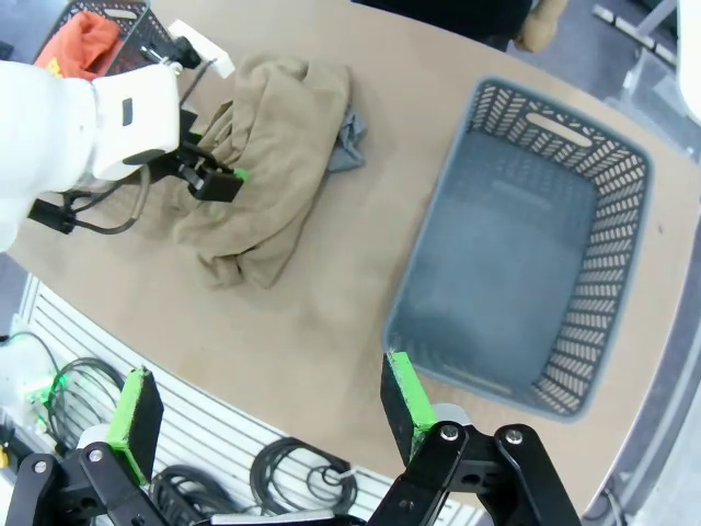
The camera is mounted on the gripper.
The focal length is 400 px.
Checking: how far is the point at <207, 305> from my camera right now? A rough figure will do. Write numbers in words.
five hundred millimetres
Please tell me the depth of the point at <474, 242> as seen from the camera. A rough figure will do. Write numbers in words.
four hundred sixty-four millimetres
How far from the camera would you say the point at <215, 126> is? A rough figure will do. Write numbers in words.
four hundred seventy-four millimetres
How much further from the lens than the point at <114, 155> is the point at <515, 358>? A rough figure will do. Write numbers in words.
two hundred twenty-one millimetres
